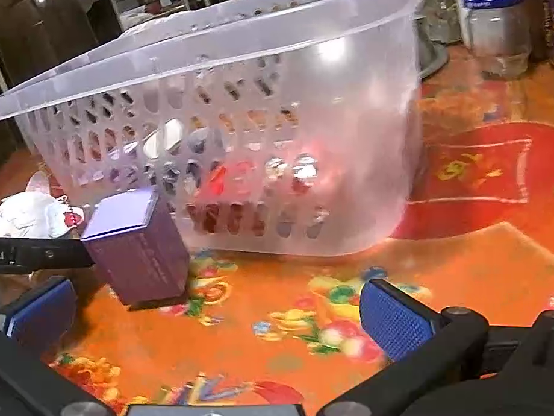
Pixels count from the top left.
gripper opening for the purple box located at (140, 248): 5cm.
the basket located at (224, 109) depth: 20cm.
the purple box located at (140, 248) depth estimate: 23cm.
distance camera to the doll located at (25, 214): 27cm.
